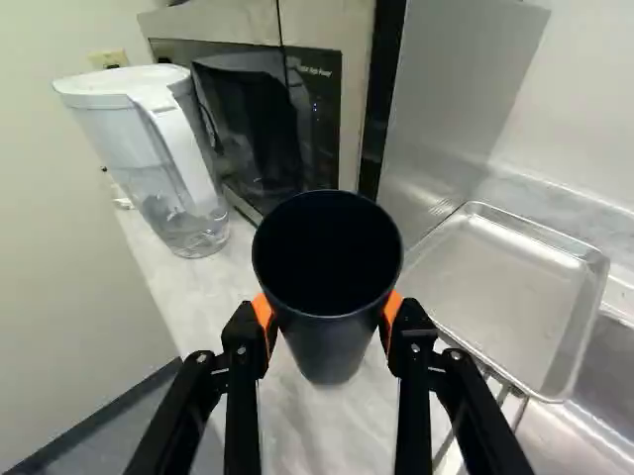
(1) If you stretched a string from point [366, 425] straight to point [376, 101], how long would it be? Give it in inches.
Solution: 11.6 inches.
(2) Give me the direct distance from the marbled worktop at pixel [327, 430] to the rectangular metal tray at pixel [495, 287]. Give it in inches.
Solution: 12.1 inches.
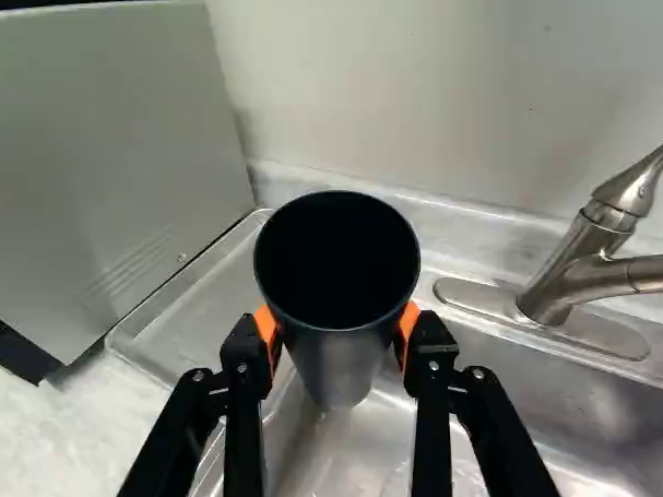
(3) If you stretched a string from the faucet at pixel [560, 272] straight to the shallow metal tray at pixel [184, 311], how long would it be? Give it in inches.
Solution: 18.1 inches.
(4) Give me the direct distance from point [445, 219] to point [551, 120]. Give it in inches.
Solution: 6.5 inches.
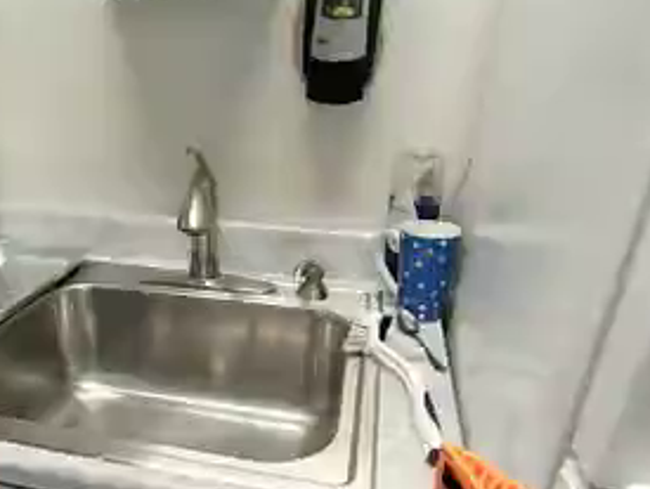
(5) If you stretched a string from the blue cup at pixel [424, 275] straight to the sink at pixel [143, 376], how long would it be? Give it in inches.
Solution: 19.4 inches.
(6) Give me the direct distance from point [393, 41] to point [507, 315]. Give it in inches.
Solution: 20.9 inches.
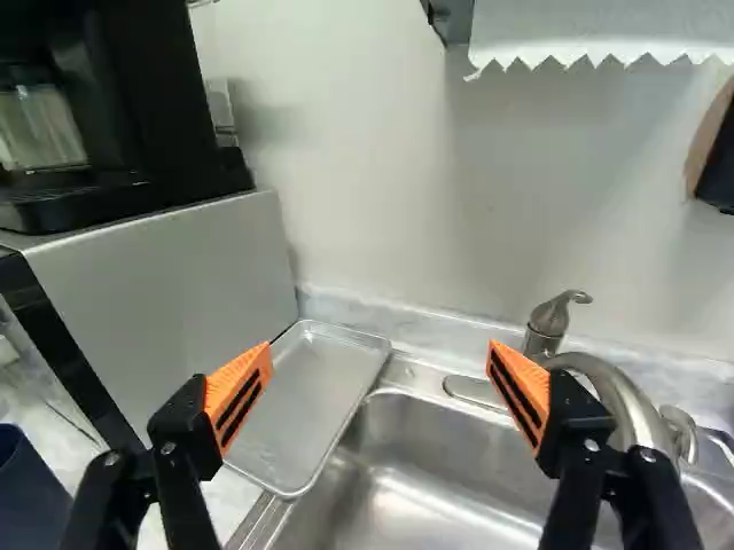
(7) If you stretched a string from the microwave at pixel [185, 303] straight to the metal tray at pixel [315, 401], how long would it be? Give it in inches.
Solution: 9.9 inches.
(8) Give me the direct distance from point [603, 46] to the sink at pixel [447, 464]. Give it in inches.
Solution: 22.6 inches.
